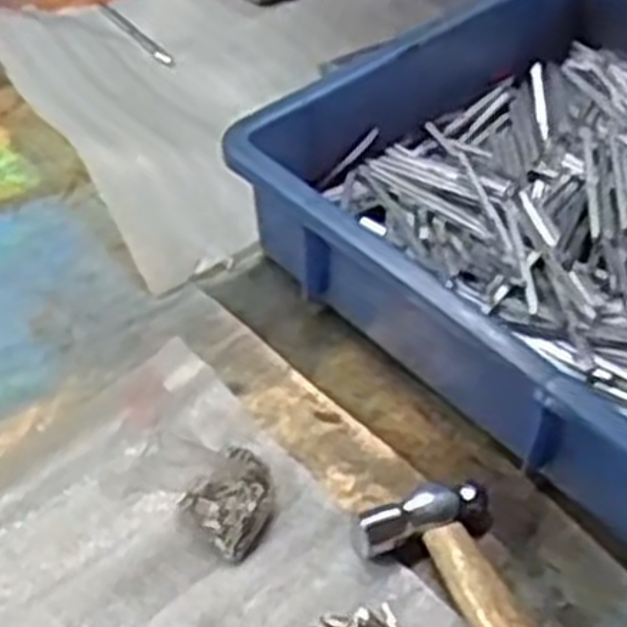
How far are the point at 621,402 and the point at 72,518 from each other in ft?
0.811

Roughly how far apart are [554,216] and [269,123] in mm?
156

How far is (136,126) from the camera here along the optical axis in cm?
62.1

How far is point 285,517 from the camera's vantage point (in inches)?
18.51

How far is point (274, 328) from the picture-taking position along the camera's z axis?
0.555 m

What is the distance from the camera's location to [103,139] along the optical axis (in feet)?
1.962

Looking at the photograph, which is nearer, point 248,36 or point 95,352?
point 95,352

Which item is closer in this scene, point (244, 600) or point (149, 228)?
point (244, 600)

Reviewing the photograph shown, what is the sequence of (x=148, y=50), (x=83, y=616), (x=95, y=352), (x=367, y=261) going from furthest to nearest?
(x=148, y=50) → (x=95, y=352) → (x=367, y=261) → (x=83, y=616)

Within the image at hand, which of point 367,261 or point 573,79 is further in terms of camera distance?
point 573,79

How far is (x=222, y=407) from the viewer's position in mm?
510

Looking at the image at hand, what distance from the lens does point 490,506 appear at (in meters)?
0.477

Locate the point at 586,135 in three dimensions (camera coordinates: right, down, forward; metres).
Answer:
(0.151, -0.098, 0.610)

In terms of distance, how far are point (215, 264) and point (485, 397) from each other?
0.563ft

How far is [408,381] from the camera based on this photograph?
0.528m

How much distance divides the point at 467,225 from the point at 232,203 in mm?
136

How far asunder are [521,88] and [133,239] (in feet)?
0.828

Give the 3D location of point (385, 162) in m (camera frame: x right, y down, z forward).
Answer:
(0.039, -0.082, 0.593)

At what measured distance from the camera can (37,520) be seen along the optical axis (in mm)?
462

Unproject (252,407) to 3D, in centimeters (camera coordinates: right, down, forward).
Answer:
(-3.0, 4.6, 51.7)

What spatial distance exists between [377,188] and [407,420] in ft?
0.446

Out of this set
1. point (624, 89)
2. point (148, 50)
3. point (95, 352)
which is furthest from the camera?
point (148, 50)

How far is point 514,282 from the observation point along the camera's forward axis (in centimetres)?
51.5
